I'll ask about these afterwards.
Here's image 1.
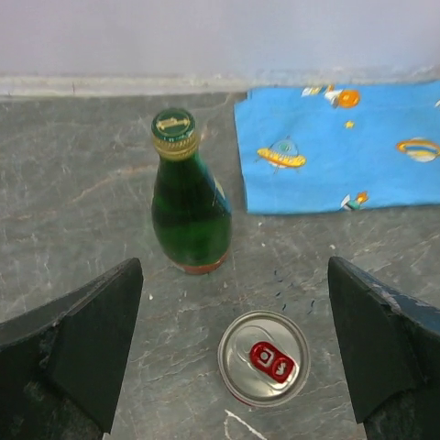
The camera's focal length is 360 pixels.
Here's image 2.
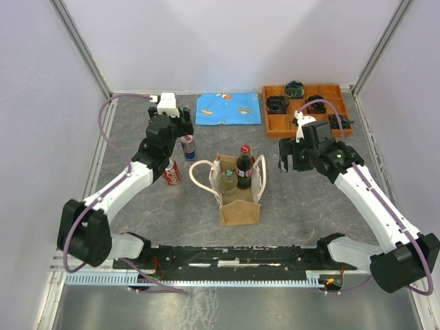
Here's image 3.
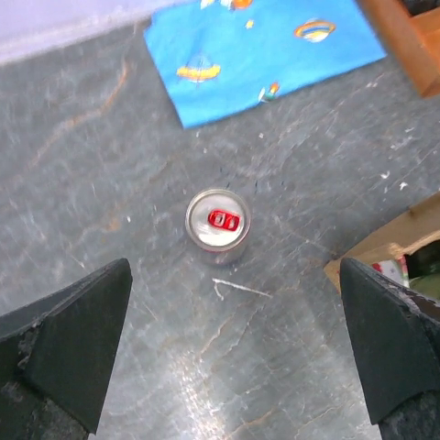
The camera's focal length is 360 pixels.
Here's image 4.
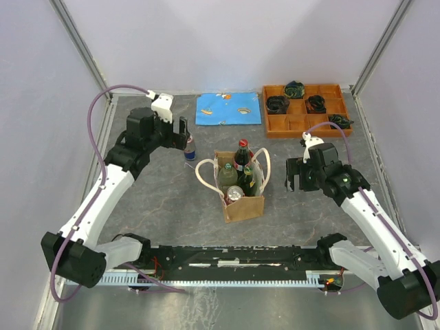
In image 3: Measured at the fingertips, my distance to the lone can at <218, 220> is 5.4 inches.
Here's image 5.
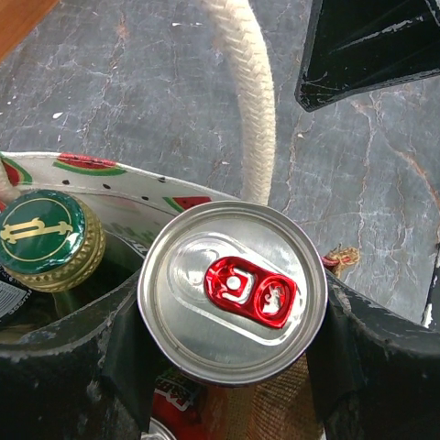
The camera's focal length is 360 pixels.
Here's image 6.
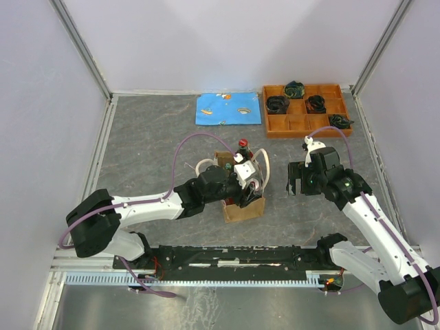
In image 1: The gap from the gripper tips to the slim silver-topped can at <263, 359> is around 3.0 inches.
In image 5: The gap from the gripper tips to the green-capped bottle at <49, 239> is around 2.9 inches.
